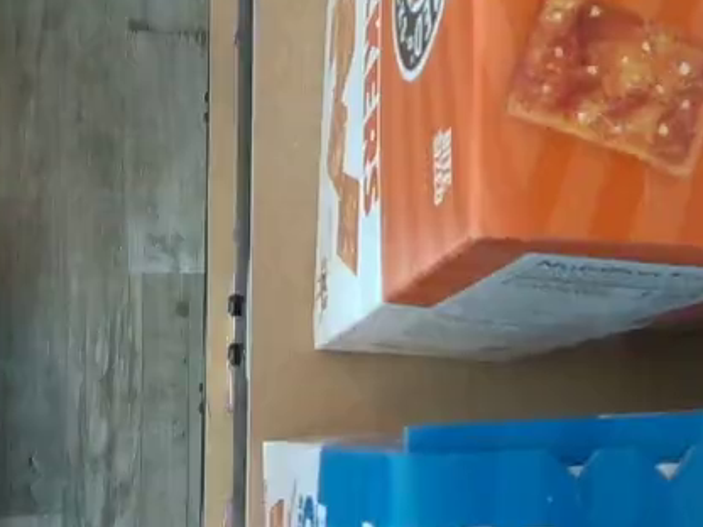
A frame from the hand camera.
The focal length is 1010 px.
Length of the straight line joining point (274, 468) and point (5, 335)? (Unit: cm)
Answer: approximately 79.5 centimeters
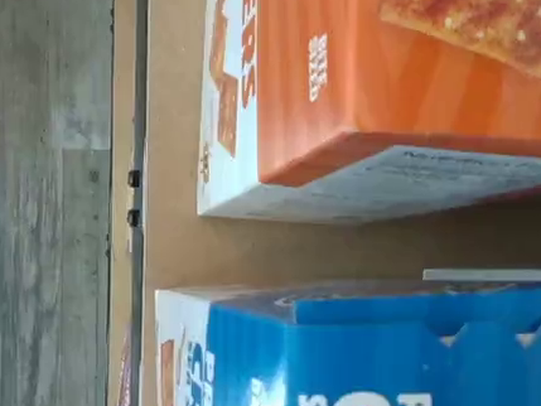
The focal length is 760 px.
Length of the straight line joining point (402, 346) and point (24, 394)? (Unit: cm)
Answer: approximately 95.7 centimeters
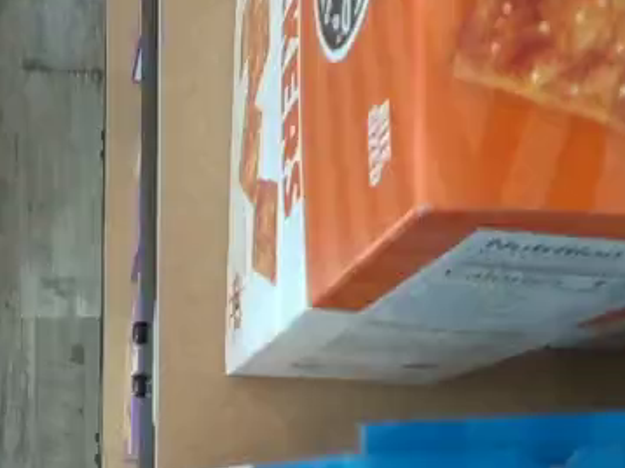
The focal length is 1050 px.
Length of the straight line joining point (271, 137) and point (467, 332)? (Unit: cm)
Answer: approximately 7.3 centimeters
